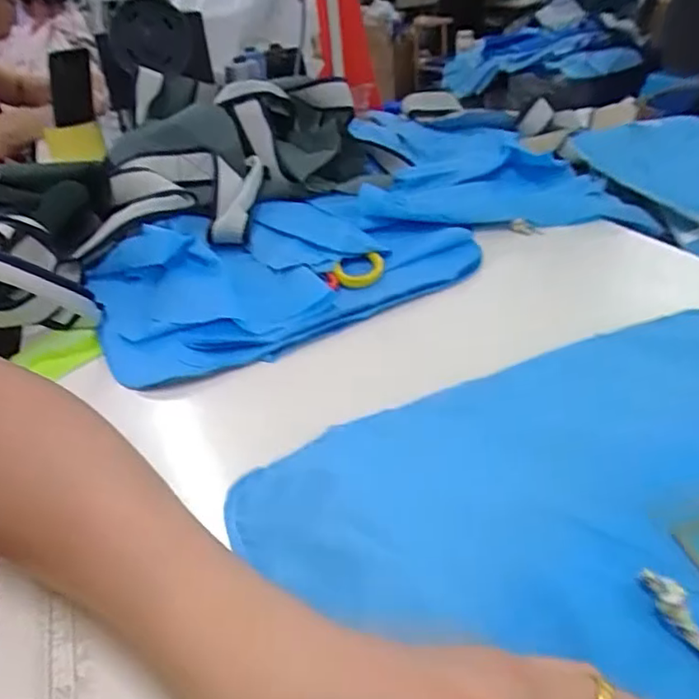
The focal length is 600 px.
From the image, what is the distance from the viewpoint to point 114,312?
0.501m

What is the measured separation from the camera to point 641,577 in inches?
9.12

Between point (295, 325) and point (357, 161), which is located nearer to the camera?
point (295, 325)

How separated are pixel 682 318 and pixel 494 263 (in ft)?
0.541

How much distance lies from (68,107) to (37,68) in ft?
2.989

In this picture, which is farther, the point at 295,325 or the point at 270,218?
the point at 270,218

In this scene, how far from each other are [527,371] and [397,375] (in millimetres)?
139

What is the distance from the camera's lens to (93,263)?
0.530 m

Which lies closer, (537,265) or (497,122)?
(537,265)

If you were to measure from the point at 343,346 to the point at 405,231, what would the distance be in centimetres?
19.6

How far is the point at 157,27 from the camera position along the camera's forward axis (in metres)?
0.814

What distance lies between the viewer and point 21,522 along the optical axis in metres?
0.237

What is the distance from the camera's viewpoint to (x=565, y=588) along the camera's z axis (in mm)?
234

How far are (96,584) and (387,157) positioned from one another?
24.62 inches

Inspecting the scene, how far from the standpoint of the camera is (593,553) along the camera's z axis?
0.244m

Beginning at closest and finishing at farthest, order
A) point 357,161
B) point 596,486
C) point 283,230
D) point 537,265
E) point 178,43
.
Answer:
point 596,486 → point 537,265 → point 283,230 → point 357,161 → point 178,43

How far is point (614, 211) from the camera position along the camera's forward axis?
23.36 inches

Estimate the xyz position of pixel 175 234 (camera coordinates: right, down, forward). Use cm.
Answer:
(-15.0, -9.9, 51.9)

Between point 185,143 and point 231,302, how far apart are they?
9.55 inches

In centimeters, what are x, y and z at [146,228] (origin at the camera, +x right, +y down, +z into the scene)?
(-17.6, -10.4, 52.0)

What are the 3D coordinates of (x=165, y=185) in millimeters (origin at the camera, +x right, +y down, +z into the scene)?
(-187, -166, 611)

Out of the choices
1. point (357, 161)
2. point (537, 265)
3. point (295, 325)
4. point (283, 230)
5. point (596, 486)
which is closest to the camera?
point (596, 486)

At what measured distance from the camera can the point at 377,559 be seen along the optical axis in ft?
0.823
